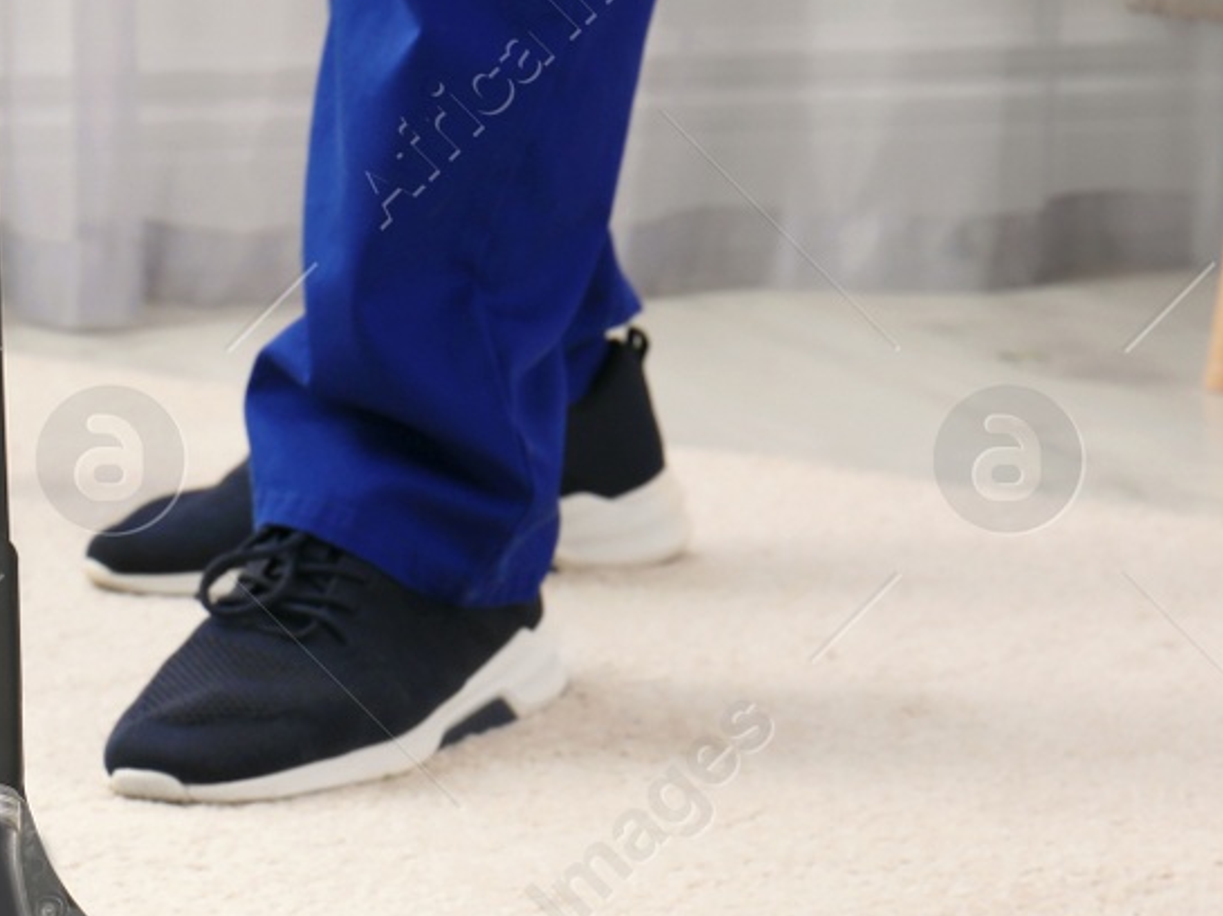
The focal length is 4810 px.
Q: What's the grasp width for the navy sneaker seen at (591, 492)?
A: 0.10 m
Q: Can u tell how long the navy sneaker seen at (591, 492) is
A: 0.26 m
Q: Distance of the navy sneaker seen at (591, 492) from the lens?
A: 2.15 m
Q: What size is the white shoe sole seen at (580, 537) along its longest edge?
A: 0.27 m
